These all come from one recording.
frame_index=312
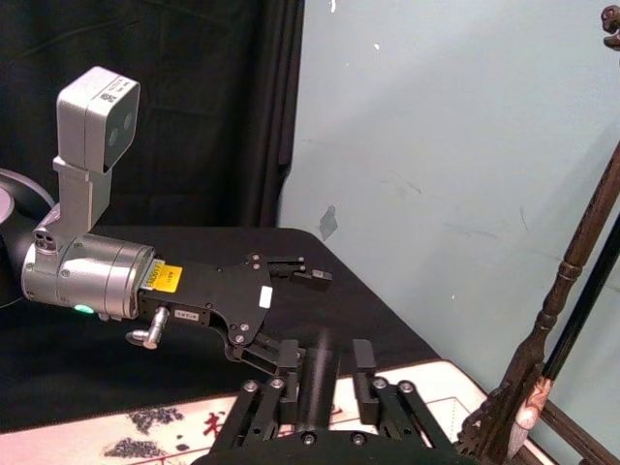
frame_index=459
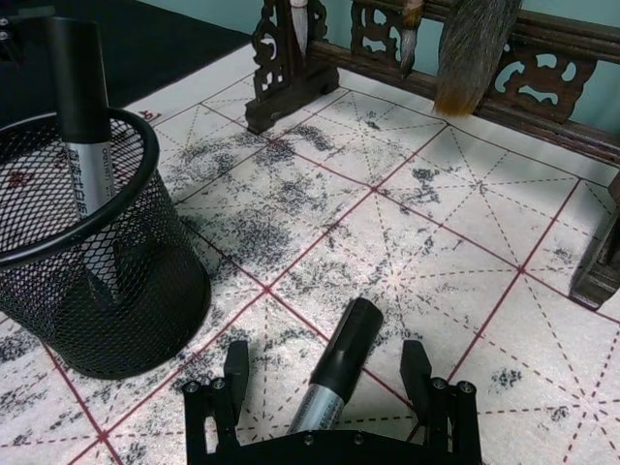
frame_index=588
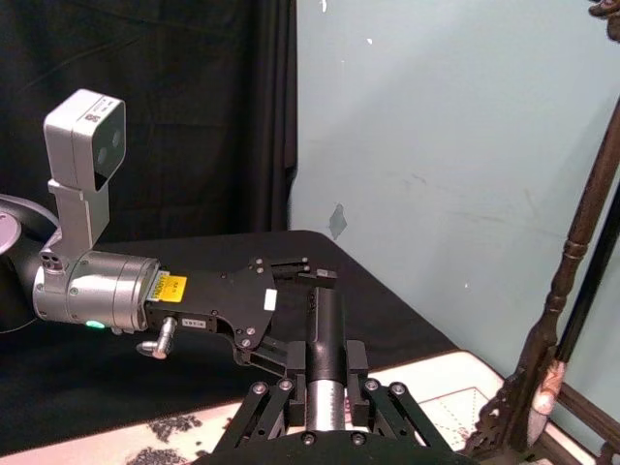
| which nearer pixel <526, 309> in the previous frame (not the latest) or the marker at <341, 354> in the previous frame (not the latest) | the marker at <341, 354> in the previous frame (not the latest) |
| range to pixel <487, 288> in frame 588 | 44 centimeters |
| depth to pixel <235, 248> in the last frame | 72 centimeters |
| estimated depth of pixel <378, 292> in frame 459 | 21 centimeters |
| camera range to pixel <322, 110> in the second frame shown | 33 centimeters |
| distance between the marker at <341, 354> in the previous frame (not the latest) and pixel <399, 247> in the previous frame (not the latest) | 8 centimeters |
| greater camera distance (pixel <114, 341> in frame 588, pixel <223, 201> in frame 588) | pixel <223, 201> in frame 588 |
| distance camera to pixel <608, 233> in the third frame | 23 centimeters |
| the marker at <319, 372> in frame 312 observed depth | 15 centimeters |
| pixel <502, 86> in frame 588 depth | 41 centimeters |
